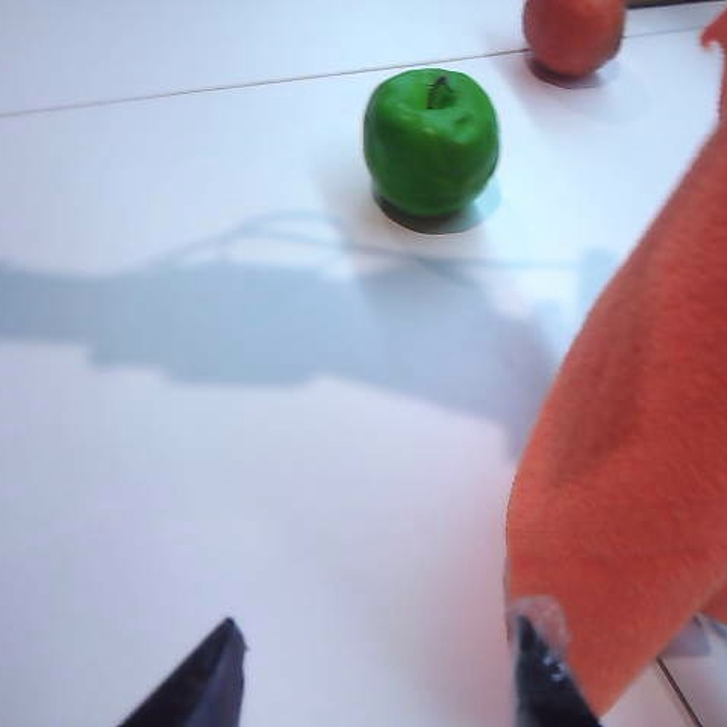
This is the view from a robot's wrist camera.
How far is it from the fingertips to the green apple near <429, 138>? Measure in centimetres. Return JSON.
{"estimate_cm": 31.7}

